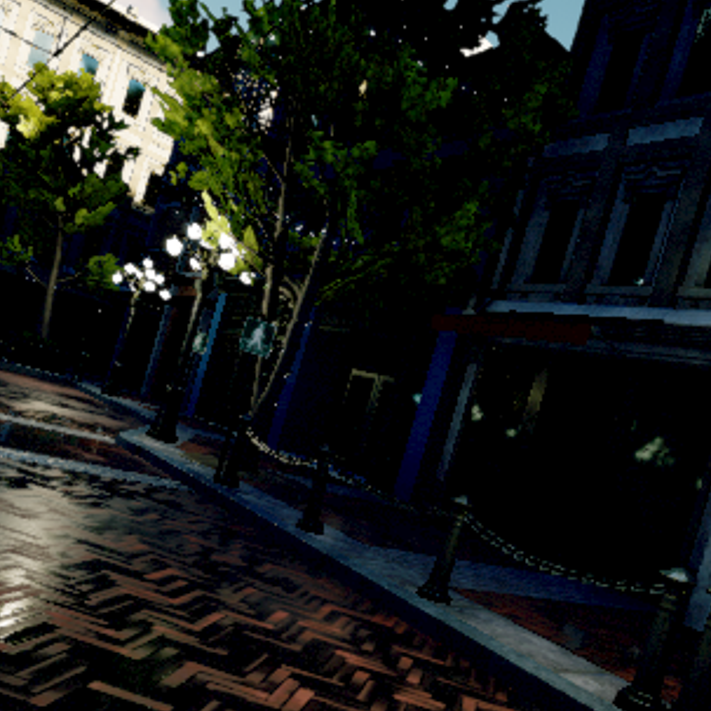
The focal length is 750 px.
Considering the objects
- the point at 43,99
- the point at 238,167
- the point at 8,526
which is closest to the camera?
the point at 8,526

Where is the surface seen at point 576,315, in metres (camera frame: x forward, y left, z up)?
(10.67, -3.20, 0.52)

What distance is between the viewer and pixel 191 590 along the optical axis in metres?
4.75

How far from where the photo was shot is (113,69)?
31.7 metres

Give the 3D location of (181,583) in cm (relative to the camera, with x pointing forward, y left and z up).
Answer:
(484, 110, -150)

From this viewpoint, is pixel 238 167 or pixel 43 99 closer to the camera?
pixel 238 167

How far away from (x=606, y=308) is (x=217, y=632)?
8059 millimetres

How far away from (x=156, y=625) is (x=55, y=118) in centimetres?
2021

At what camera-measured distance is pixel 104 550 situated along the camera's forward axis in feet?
17.0

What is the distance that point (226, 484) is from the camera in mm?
8938

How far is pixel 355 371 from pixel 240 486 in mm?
8111

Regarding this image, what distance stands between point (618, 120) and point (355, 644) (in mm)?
9752

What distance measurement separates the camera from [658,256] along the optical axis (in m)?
10.4

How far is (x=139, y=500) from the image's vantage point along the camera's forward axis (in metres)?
7.36

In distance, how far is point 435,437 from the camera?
499 inches

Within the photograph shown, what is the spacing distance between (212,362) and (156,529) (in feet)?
49.4

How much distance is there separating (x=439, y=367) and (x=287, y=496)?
13.7 feet

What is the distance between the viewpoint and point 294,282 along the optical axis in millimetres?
11112

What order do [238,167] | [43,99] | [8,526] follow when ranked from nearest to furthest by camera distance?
[8,526] < [238,167] < [43,99]

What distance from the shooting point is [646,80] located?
11.8 m

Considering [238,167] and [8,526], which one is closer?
[8,526]

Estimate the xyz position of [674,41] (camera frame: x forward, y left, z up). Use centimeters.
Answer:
(1179, -494, 472)
